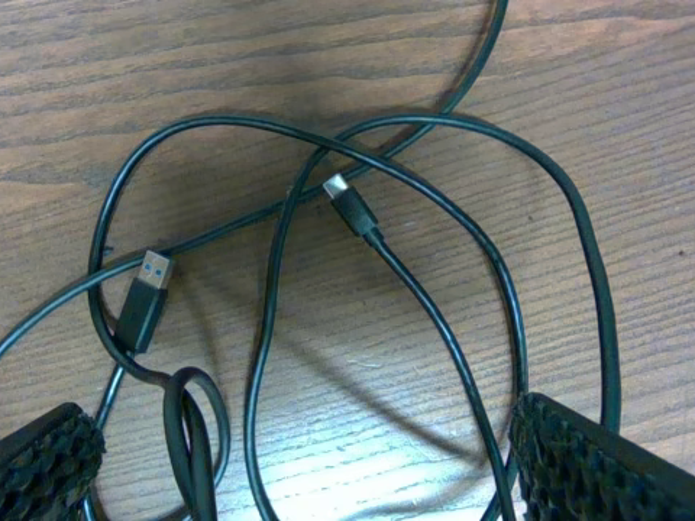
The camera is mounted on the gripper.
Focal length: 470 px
The left/right displacement of the black USB plug at <146, 295> relative to the tool tip is 2.3 inches to the left.
The approach depth from the fingertips to the black USB plug at <146, 295> is about 3.4 inches.
